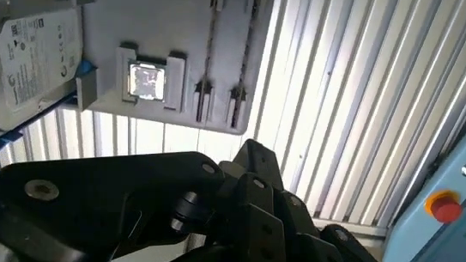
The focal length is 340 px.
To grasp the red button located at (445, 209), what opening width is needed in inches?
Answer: about 1.2 in
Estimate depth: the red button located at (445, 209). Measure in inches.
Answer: about 14.6 in
